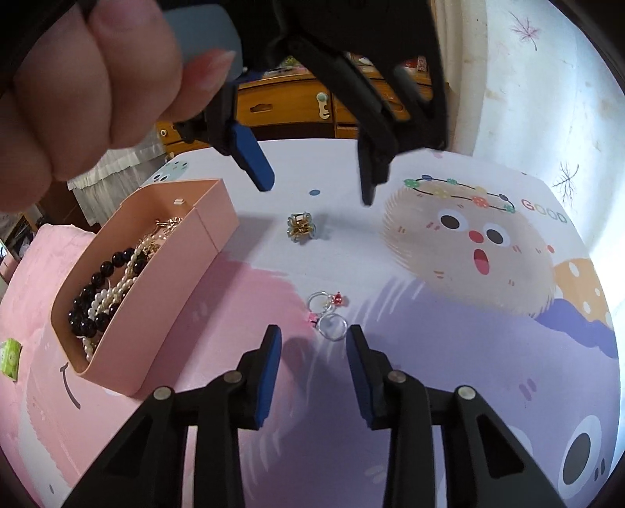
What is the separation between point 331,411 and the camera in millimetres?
107

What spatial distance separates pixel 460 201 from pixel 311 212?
0.488 feet

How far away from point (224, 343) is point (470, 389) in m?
0.133

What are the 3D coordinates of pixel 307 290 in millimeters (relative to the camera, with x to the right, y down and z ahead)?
(-4, 14, 156)

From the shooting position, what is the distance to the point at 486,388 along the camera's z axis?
97 mm

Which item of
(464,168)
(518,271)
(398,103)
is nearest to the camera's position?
(518,271)

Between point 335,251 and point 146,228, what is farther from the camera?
point 146,228

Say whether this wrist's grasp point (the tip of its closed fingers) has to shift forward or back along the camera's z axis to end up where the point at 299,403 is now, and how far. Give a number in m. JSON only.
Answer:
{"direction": "back", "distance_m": 0.018}

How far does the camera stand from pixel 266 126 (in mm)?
742

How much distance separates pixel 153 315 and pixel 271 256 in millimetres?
97

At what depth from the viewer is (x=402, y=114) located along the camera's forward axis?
22.35 inches

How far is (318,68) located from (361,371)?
11.8cm

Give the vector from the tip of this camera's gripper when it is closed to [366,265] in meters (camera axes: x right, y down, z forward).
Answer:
(0.035, -0.039, 0.033)

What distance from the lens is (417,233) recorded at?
17.7 centimetres

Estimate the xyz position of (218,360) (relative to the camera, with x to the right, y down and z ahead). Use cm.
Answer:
(-5.8, 5.6, 13.0)

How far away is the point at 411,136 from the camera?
87 mm

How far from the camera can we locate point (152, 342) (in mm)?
129

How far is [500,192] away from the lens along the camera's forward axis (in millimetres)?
205

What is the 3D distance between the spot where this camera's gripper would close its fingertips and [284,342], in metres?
0.020

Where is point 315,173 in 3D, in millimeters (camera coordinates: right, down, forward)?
(1, -106, 249)

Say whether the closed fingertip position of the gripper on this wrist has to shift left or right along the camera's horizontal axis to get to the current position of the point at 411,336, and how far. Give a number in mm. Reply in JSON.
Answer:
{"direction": "right", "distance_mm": 56}

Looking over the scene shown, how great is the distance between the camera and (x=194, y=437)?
0.099 metres

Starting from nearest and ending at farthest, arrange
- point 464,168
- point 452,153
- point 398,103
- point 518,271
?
point 518,271
point 464,168
point 452,153
point 398,103

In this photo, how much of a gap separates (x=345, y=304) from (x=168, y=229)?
0.196 m

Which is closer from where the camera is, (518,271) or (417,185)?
(518,271)

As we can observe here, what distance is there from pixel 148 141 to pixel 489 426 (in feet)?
4.565

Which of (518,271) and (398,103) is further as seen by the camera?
(398,103)
